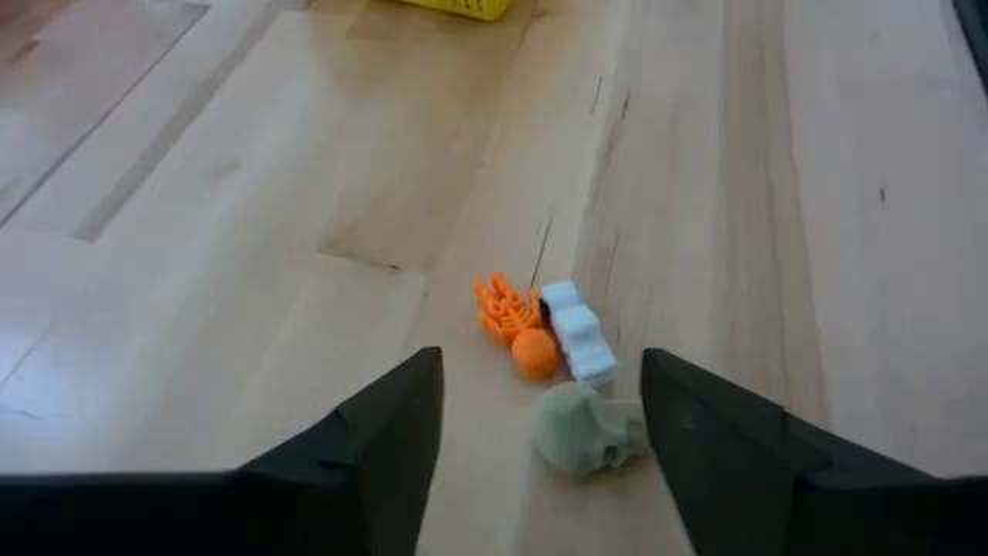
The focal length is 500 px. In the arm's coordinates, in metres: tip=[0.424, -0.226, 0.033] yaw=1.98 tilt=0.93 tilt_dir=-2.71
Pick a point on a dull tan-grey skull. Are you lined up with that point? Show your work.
Dull tan-grey skull: pixel (584, 430)
Going straight down, the gripper lands at: (540, 406)
Offset right in the image ≈ 0.010 m
Offset up in the image ≈ -0.007 m
Image right, in the arm's axes = (cos(yaw), sin(yaw)) = (cos(1.98), sin(1.98)) = (-0.398, 0.917)
Image up, in the arm's axes = (-sin(yaw), cos(yaw)) = (-0.917, -0.398)
Move = offset right × image right + offset up × image up = 0.010 × (-0.398, 0.917) + (-0.007) × (-0.917, -0.398) = (0.002, 0.012) m
New position = tip + move = (0.424, -0.226) + (0.002, 0.012) = (0.426, -0.214) m
Length of the move = √(0.002² + 0.012²) = 0.012 m
Lined up (within 0.02 m)? 0.012 < 0.02, so yes
